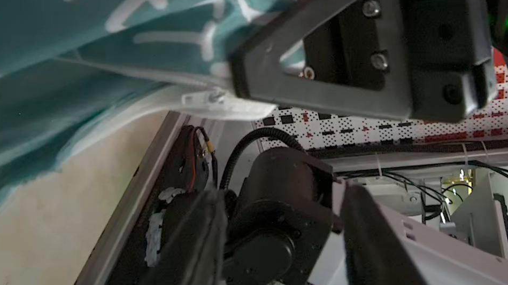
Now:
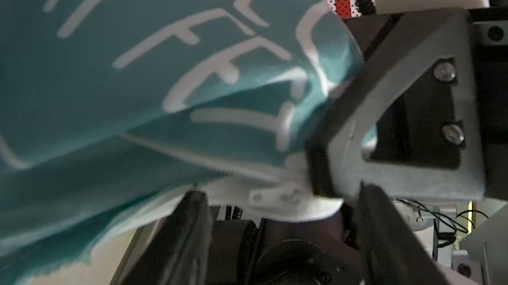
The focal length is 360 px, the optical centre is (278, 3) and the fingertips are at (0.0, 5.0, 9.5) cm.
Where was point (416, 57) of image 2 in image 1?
out of view
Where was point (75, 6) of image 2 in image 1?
out of view
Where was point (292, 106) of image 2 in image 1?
[213, 24]
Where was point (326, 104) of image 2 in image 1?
[251, 28]
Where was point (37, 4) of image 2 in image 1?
out of view
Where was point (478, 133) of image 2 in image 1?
[405, 62]
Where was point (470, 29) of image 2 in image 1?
out of view
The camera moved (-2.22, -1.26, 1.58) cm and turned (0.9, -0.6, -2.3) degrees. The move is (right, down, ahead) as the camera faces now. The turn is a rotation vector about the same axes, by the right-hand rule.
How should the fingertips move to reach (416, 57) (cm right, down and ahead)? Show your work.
Match in image 1: out of view, so can't triangulate
Estimated depth ≈ 11.9 cm
Right of the camera = (x - centre x) · depth / focal length = (416 - 278) · 11.9 / 360 = 4.6 cm
Down from the camera = (y - centre y) · depth / focal length = (57 - 3) · 11.9 / 360 = 1.8 cm
Offset = (right, down, depth) - fingertips = (4.6, 1.8, 11.9) - (0.0, 5.0, 9.5) = (4.6, -3.2, 2.4) cm
Between the fingers? no
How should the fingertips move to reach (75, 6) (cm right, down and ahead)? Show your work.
Match in image 1: out of view, so can't triangulate
Estimated depth ≈ 9.4 cm
Right of the camera = (x - centre x) · depth / focal length = (75 - 278) · 9.4 / 360 = -5.3 cm
Down from the camera = (y - centre y) · depth / focal length = (6 - 3) · 9.4 / 360 = 0.1 cm
Offset = (right, down, depth) - fingertips = (-5.3, 0.1, 9.4) - (0.0, 5.0, 9.5) = (-5.3, -4.9, -0.1) cm
Between the fingers? no
